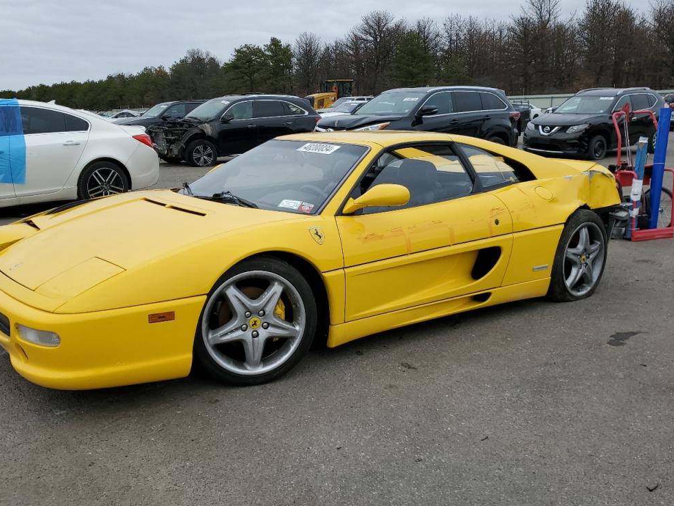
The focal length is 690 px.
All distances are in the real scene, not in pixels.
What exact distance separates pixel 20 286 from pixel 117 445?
37.9 inches

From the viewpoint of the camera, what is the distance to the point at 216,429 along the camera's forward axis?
10.3 ft

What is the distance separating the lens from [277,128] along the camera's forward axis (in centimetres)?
1527

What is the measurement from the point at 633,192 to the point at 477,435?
195 inches

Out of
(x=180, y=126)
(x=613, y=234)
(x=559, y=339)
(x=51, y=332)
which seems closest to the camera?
(x=51, y=332)

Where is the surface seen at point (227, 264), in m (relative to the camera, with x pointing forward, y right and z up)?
(3.41, -0.54, -0.06)

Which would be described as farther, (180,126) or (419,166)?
(180,126)

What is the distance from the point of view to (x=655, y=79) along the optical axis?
58.0 meters

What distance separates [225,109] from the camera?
49.1 feet

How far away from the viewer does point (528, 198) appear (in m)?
4.86

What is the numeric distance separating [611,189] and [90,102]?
80.8 m

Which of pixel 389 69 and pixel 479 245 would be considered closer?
pixel 479 245

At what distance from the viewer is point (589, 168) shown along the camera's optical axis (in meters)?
5.48

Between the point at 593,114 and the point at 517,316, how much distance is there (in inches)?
456

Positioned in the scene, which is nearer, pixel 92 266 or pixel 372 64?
pixel 92 266

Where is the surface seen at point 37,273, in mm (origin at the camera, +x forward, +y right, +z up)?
(3388, -1481, -100)

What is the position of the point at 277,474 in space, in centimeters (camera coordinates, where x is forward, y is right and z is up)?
(278, -24, -89)

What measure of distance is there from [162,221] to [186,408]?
1061 mm

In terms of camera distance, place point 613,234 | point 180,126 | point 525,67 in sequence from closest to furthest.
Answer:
1. point 613,234
2. point 180,126
3. point 525,67

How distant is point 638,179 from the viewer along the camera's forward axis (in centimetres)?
705

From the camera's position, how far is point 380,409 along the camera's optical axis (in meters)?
3.39

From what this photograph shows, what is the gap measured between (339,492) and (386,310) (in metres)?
1.54

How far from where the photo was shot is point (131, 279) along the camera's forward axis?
10.4 ft
